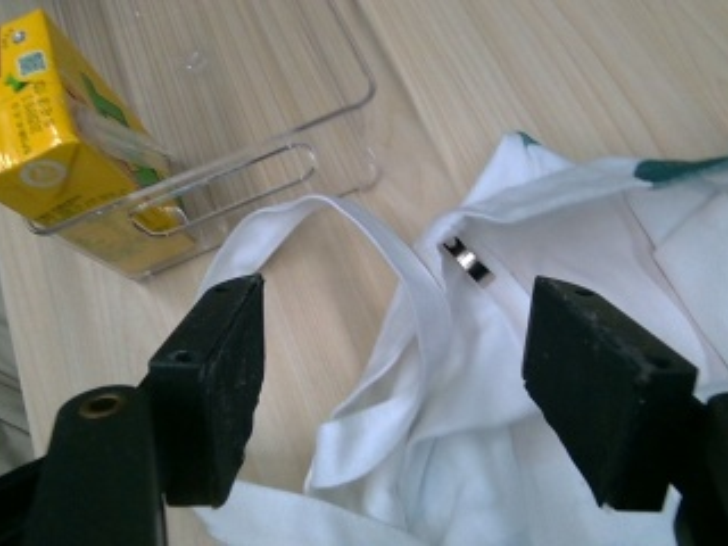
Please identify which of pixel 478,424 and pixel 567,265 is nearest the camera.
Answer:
pixel 478,424
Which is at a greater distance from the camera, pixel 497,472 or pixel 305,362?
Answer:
pixel 305,362
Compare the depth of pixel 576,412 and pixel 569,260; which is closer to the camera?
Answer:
pixel 576,412
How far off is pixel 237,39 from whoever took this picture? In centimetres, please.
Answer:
31.6 cm
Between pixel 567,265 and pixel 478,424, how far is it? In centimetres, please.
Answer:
8.9 cm
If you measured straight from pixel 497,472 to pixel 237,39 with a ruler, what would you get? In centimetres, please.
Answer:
29.2 cm
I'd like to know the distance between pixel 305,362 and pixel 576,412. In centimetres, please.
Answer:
18.0 cm
